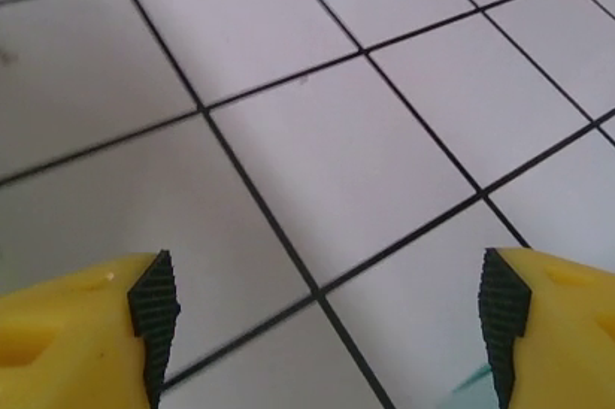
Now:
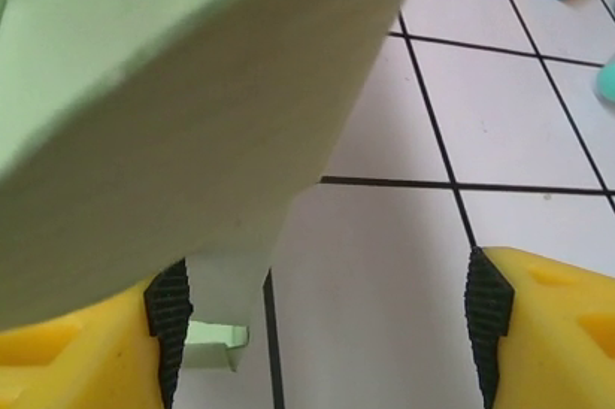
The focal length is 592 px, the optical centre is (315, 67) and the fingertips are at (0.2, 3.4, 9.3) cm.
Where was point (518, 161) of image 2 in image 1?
[267, 57]
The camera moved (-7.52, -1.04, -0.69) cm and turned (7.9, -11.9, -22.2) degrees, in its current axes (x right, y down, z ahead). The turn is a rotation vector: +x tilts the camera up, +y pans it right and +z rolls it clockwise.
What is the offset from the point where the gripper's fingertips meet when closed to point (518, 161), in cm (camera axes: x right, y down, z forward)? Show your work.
In image 1: (267, 57)
Lens distortion: small
Without the rotation = (267, 57) rotated by (-7.9, 11.9, 22.2) degrees = (379, 144)
Disparity in x = 379 - 518 = -139 px
Pixels from centre = 379 - 315 = 64 px
Depth = (focal length · move right - pixels from centre · move ahead) / disparity = (592 · (-7.52) - 64 · (-0.69)) / (-139) = (-4451.84 - (-44.16)) / (-139) = -4407.68 / (-139) = 31.7 cm
Right of the camera = (x - centre x) · depth / focal length = (518 - 315) · 31.7 / 592 = 10.9 cm
Down from the camera = (y - centre y) · depth / focal length = (161 - 67) · 31.7 / 592 = 5.0 cm
Offset = (right, down, depth) - fingertips = (10.9, 5.0, 31.7) - (0.2, 3.4, 9.3) = (10.7, 1.6, 22.4) cm
Would the fingertips close on that exact spot? no
